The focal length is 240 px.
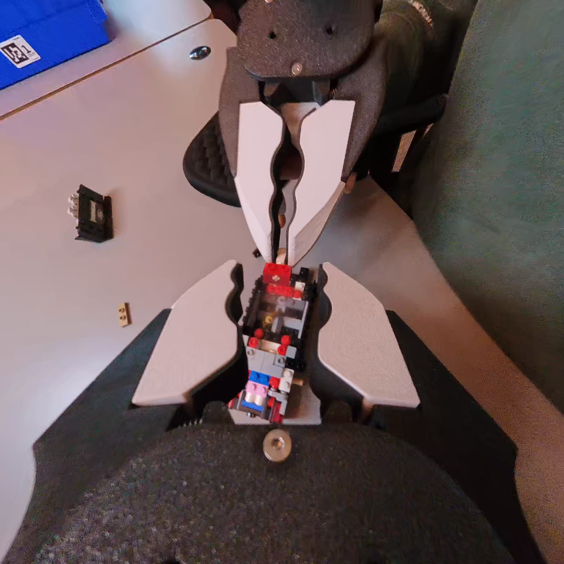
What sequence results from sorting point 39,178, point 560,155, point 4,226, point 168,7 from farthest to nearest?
1. point 168,7
2. point 39,178
3. point 4,226
4. point 560,155

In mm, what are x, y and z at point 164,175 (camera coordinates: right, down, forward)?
(-144, -132, 292)

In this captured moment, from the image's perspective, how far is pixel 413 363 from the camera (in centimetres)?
7.2

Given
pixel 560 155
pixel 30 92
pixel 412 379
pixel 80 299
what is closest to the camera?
pixel 412 379

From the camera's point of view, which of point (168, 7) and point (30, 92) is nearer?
point (30, 92)

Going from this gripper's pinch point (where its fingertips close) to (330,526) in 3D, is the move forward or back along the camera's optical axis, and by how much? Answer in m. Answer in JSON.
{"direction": "back", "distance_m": 0.104}

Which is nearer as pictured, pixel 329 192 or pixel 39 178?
pixel 329 192

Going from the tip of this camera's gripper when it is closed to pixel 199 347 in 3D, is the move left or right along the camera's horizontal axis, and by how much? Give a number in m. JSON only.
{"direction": "left", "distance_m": 0.025}

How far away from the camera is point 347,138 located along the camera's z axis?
125 millimetres

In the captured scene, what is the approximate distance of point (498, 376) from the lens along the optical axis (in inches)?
7.06

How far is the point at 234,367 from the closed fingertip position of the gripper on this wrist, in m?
0.08

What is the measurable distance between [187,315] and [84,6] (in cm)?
57.6

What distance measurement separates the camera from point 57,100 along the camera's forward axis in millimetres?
371

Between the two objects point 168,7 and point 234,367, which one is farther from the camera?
point 168,7

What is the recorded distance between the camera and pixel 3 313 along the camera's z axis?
9.96 inches

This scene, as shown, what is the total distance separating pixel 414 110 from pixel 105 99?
0.45 meters

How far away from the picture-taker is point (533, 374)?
0.562 ft

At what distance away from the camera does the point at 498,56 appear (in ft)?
0.48

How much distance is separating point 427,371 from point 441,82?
0.33m

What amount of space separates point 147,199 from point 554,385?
404 mm

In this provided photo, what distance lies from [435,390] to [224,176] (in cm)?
26.0

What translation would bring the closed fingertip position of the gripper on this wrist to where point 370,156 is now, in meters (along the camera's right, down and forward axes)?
(0.116, -0.154, 0.166)

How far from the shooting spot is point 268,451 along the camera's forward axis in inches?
1.96

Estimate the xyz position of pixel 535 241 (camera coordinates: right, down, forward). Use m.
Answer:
(0.156, -0.025, 0.145)

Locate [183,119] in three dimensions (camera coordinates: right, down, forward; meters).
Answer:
(-0.133, -0.220, 0.321)

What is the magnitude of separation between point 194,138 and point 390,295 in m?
0.28

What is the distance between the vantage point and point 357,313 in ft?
0.30
